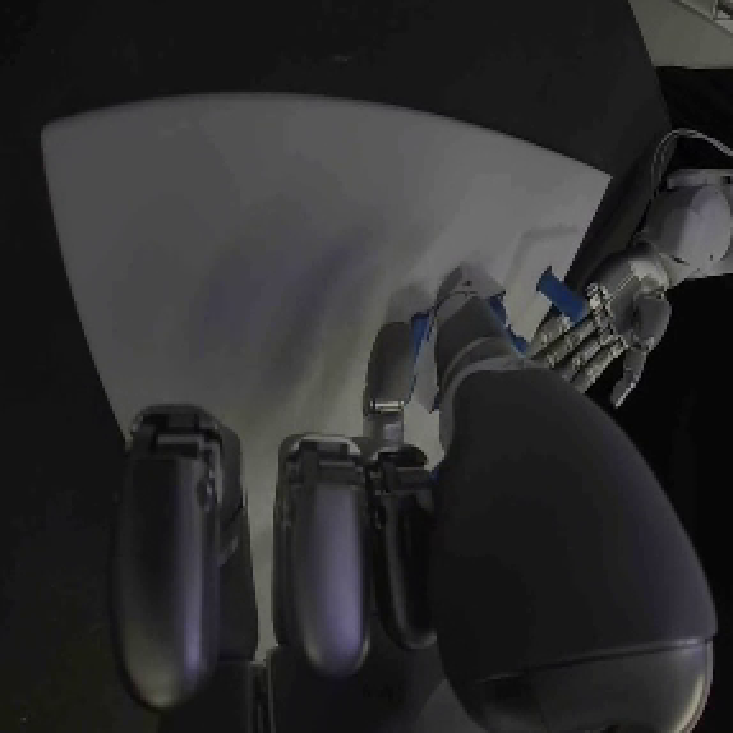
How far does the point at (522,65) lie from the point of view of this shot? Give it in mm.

About 135 mm from the camera.

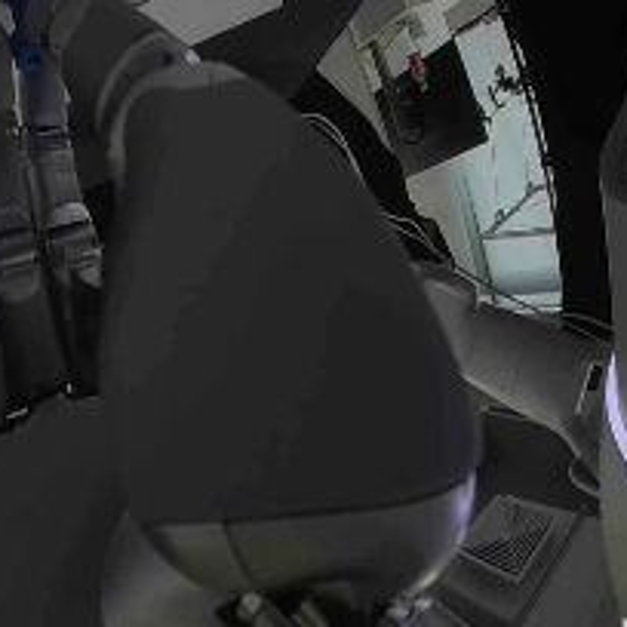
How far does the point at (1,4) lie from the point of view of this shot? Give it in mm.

About 86 mm from the camera.

